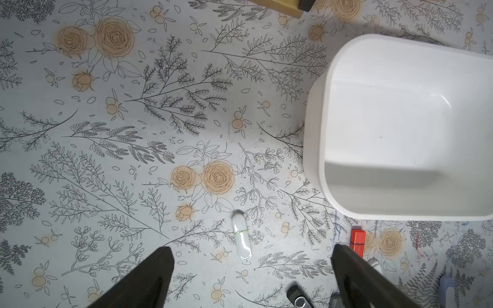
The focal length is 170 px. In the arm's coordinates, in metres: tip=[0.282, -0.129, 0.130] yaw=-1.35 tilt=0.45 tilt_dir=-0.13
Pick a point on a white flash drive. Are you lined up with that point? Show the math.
White flash drive: at (240, 230)
Spot straight below the gripper: (231, 192)
Offset right in the picture ~ 0.011 m
Offset up in the picture ~ -0.042 m
Picture right, in the arm's axes = (cos(yaw), sin(yaw)) = (cos(-1.35), sin(-1.35)) = (0.219, -0.976)
Picture up, in the arm's axes = (-sin(yaw), cos(yaw)) = (0.976, 0.219)
Move = offset right * picture right + offset up * picture up = 0.011 * (0.219, -0.976) + (-0.042) * (0.976, 0.219) = (-0.039, -0.020) m
Target = tip + move = (0.282, -0.129) + (-0.039, -0.020) = (0.243, -0.149) m
Distance to move = sqrt((-0.039)**2 + (-0.020)**2) = 0.044 m
Lined up (within 0.02 m)? 0.044 >= 0.02, so no
